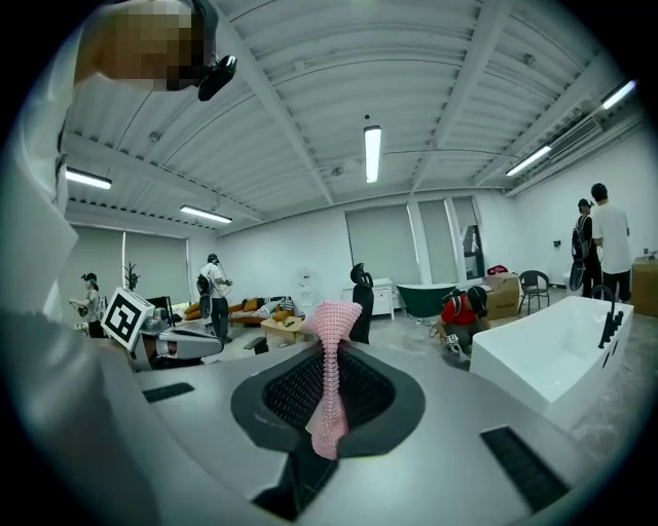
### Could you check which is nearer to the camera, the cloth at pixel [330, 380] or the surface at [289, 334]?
Should be the cloth at pixel [330, 380].

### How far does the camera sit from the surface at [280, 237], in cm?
It's about 396.2 cm away.

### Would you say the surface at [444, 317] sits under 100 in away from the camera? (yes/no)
Yes

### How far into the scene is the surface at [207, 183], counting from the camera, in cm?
The camera is 204.8 cm from the surface at [207, 183].

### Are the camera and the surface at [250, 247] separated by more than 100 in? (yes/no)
Yes

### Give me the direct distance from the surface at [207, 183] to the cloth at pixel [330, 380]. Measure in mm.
3244 mm

